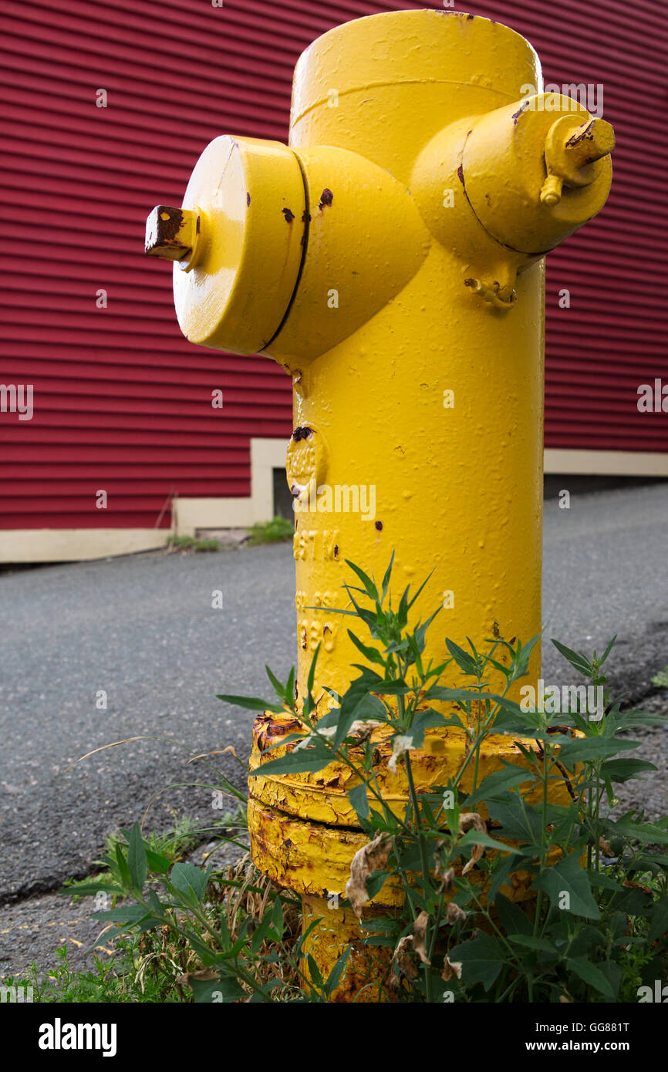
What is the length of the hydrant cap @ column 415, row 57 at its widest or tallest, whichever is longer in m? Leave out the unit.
0.213
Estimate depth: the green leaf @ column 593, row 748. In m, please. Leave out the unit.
0.857
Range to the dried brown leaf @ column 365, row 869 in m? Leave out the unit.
0.873
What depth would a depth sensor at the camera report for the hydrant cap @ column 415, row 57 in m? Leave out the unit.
1.069
